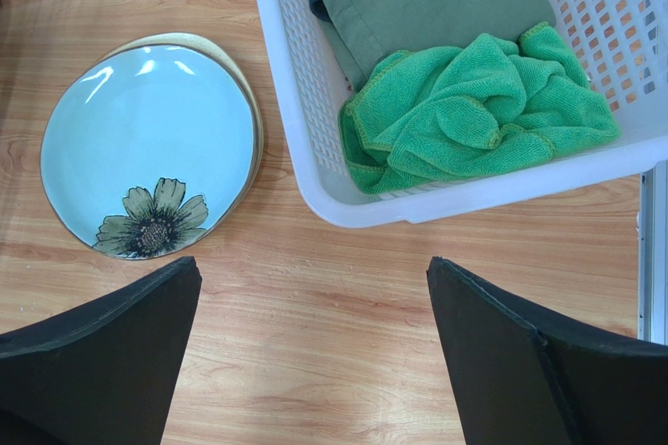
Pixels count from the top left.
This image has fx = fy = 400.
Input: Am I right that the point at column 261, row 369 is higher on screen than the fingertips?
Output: No.
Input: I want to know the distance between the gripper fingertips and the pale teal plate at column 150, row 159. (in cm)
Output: 27.4 cm.
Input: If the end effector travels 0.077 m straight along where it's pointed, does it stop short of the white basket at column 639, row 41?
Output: Yes.
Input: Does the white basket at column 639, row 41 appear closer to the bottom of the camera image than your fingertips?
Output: No.
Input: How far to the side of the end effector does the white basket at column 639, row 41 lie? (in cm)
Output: Right 22.3 cm.
